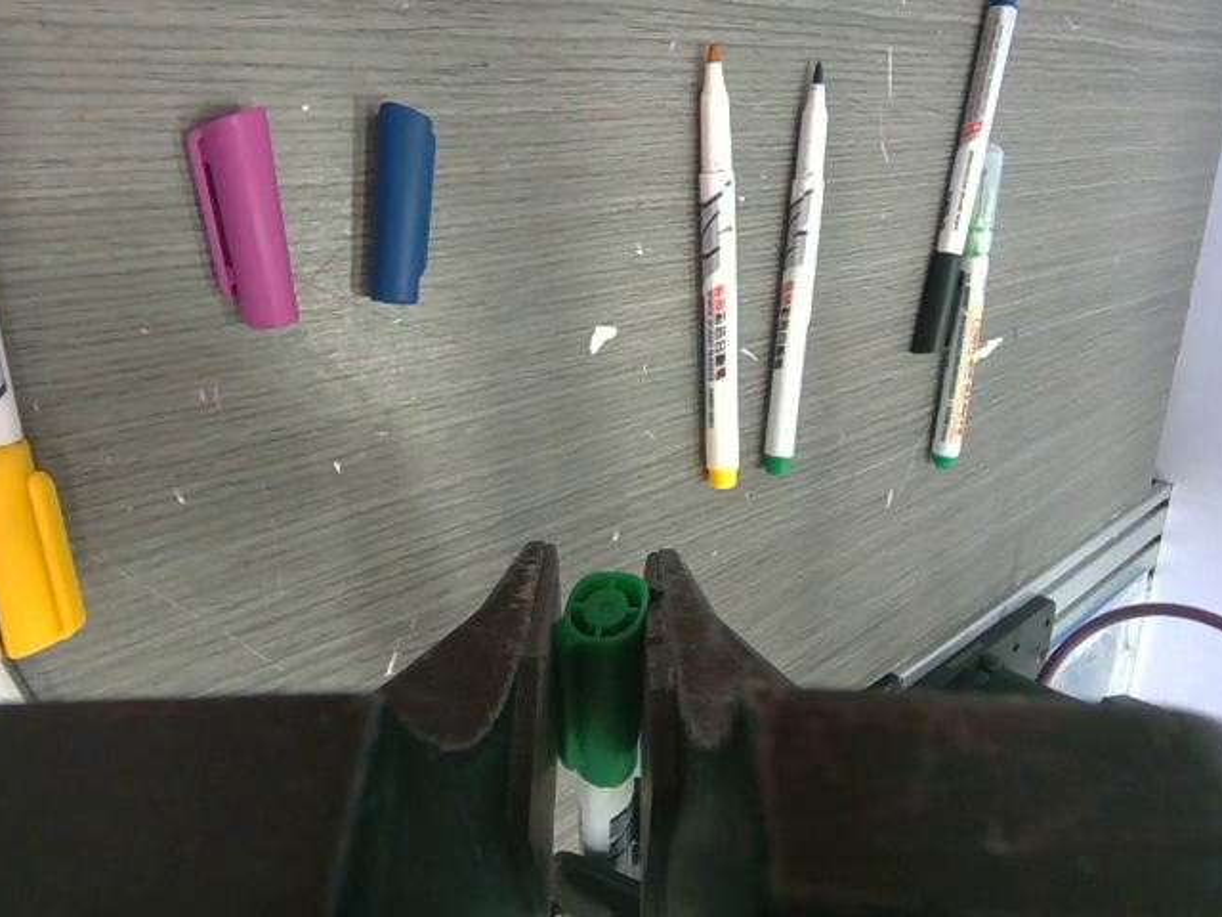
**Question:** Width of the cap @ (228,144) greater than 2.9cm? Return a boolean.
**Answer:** False

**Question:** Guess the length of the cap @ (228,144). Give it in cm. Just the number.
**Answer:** 3.9

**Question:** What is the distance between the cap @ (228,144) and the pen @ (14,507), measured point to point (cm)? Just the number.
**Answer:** 7.6

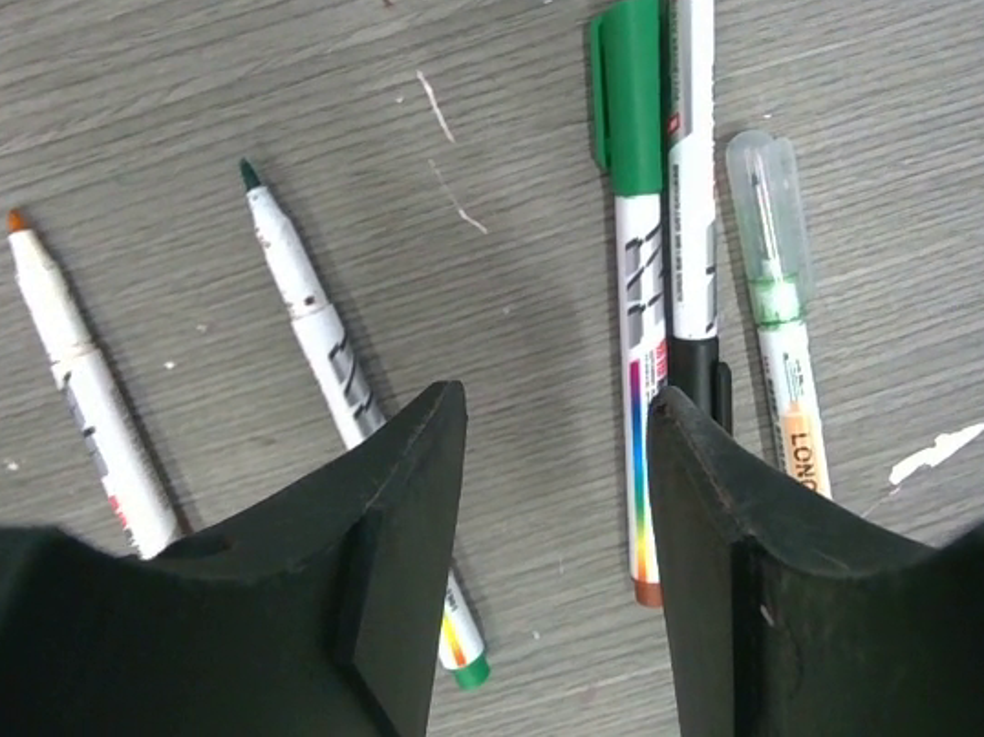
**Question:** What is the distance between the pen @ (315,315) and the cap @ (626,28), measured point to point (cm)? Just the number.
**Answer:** 9.1

